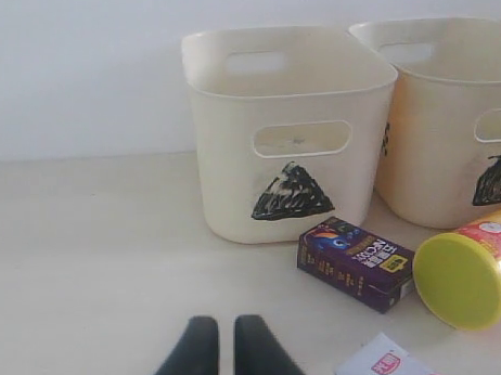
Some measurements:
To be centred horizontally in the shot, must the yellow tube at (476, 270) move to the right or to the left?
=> left
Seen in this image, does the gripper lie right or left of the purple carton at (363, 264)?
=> left
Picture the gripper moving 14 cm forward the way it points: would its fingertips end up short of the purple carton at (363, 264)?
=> Yes
